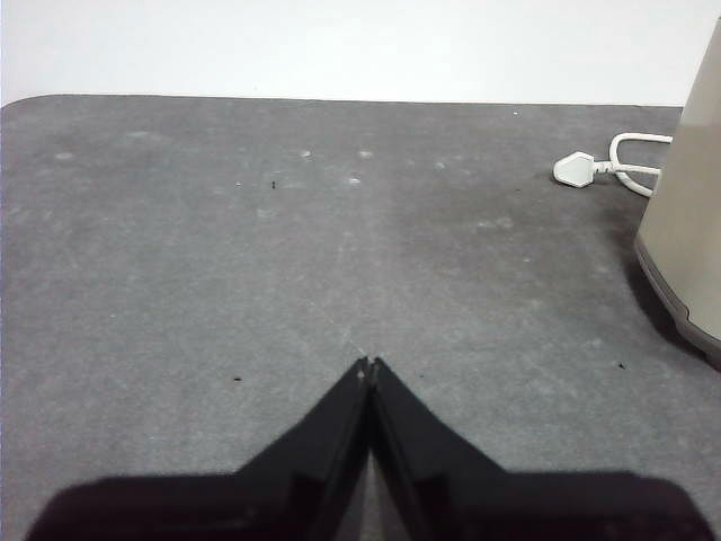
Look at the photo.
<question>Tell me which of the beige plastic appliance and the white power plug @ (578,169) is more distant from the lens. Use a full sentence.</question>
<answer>Comparing how far the beige plastic appliance and the white power plug @ (578,169) are from the camera, the farther is the white power plug.</answer>
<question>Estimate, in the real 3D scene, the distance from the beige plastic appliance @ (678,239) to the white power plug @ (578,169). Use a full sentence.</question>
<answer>As the crow flies, the beige plastic appliance @ (678,239) to the white power plug @ (578,169) is 20.9 centimetres.</answer>
